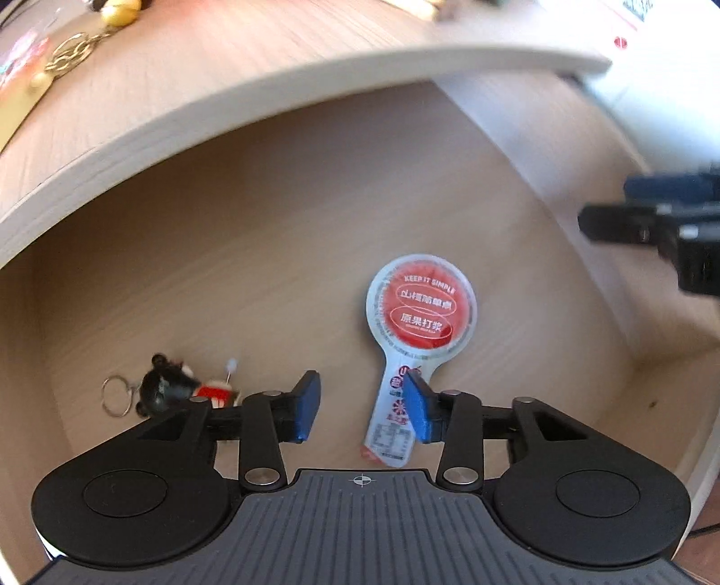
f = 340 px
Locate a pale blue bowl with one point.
Not found

From this vantage point, how far off is pixel (x=349, y=453), in m? A rough figure will do.
0.15 m

Say the depth of the red-lidded sachet at pixel (x=418, y=310). I need it in m. A rough figure will do.
0.15 m

